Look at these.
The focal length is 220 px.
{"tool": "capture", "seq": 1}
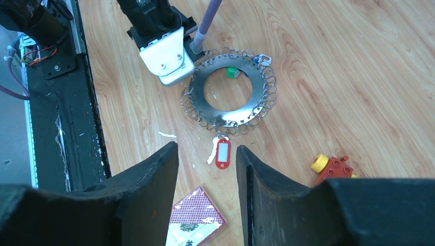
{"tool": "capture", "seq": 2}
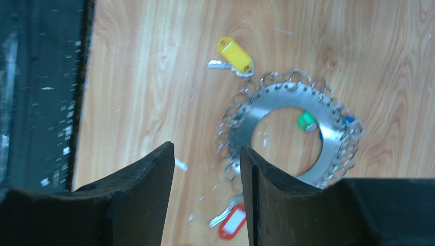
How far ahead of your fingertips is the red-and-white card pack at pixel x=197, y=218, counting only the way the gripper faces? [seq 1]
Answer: 1.3 centimetres in the pointing direction.
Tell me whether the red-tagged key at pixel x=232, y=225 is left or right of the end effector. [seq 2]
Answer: Right for the red-tagged key at pixel x=232, y=225.
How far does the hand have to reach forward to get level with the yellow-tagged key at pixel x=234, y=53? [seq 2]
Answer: That'd be 13.7 centimetres.
